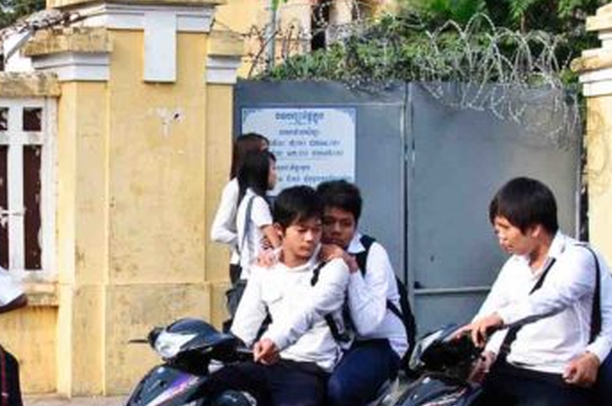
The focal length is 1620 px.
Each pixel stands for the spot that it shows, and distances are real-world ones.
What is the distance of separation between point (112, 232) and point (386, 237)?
223 centimetres

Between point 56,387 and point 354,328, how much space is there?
15.4ft

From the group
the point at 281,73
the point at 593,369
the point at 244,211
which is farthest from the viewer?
the point at 281,73

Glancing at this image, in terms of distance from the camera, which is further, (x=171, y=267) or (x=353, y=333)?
(x=171, y=267)

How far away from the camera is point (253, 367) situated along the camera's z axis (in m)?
6.21

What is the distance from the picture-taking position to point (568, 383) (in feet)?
19.6

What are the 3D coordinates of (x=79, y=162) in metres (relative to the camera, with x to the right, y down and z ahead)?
(-1.45, -0.26, 10.31)

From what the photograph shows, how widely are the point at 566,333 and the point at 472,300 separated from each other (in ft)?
19.5

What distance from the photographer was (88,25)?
10.5 meters

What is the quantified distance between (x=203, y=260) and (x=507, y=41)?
3.27m

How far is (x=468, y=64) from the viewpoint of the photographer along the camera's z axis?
11768mm

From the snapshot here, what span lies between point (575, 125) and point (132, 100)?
3.60 metres

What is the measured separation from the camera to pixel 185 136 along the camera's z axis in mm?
10647

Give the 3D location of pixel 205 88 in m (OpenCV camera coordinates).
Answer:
(-0.66, -0.76, 10.71)

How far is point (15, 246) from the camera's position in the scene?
10.4 m

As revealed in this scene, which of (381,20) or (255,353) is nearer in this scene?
(255,353)

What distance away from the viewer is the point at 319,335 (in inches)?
245

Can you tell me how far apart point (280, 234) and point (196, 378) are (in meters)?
0.70

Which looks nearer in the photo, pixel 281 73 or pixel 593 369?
pixel 593 369

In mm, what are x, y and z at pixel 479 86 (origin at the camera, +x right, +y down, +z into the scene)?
(1241, -835, 11862)

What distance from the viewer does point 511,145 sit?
39.8ft

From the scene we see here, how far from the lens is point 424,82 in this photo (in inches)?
461

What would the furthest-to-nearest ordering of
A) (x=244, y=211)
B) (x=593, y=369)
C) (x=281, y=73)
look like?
(x=281, y=73) → (x=244, y=211) → (x=593, y=369)
